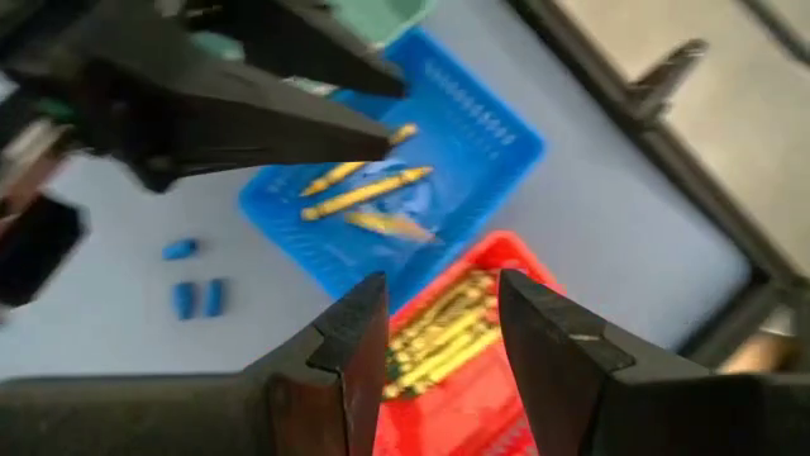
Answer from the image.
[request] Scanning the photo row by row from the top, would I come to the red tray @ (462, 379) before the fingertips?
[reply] No.
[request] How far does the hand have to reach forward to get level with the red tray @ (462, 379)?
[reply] Approximately 12.3 centimetres.
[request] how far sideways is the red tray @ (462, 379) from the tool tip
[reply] Right by 2.9 centimetres.
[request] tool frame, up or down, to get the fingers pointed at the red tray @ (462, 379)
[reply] Down.
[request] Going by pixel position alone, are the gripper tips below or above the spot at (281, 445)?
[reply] Above.
